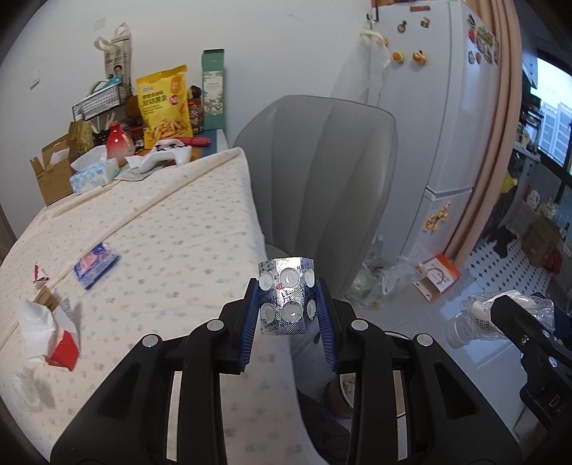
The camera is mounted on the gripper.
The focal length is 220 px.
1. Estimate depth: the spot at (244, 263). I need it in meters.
0.254 m from the camera.
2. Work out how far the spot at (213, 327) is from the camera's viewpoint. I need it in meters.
Approximately 0.076 m.
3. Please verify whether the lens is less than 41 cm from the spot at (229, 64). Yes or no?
no
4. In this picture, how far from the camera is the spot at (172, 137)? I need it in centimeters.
It's about 66.3 cm away.
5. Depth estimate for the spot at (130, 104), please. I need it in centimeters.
I'd say 63.3 cm.
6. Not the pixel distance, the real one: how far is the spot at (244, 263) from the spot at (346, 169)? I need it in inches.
12.9 in or so.
